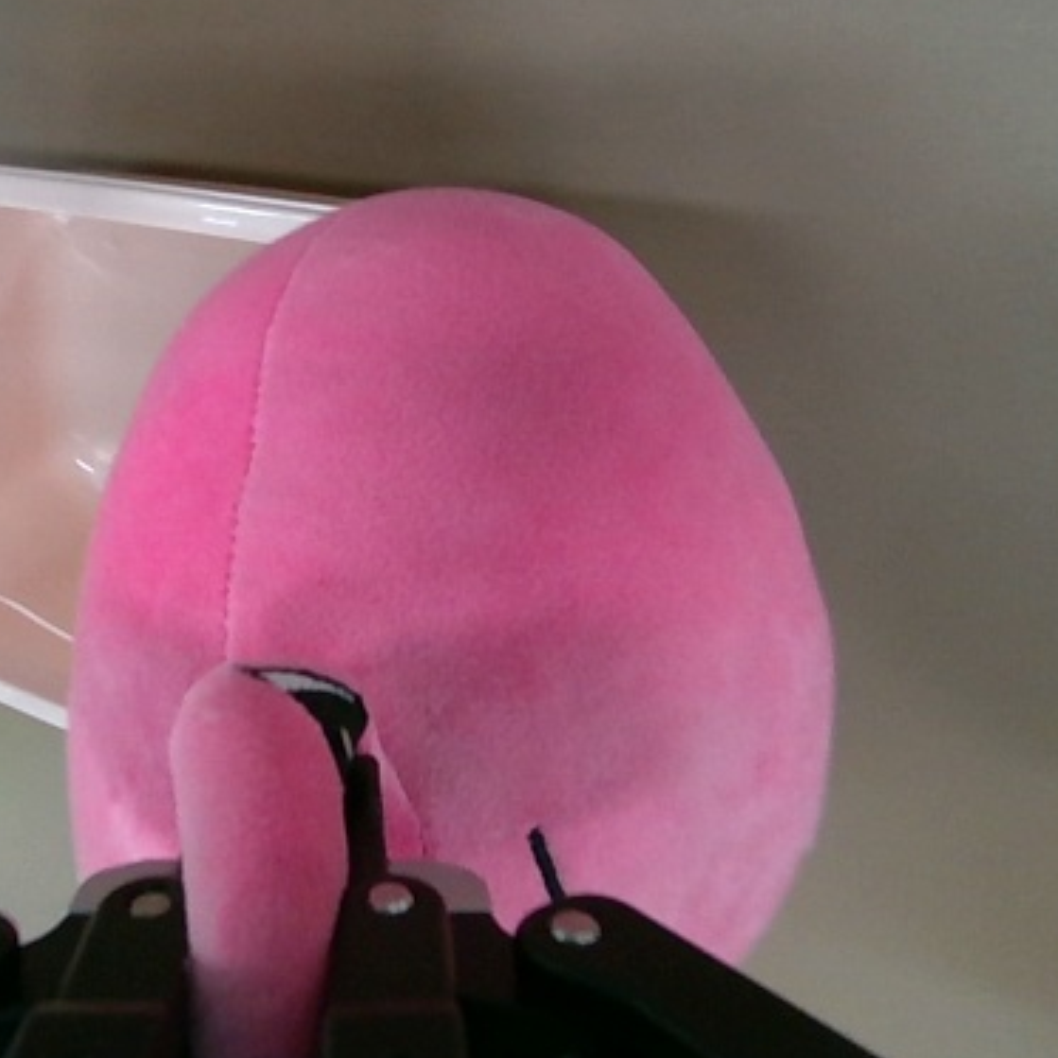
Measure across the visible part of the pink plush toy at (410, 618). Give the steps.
Real span ≈ 13.0 cm
Edges: (71, 716), (791, 509)
Span in pixels = sqrt((791 - 71)^2 + (716 - 509)^2) = 749 px
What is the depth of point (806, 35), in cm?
37.9
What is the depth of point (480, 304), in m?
0.19
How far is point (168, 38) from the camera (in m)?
0.50
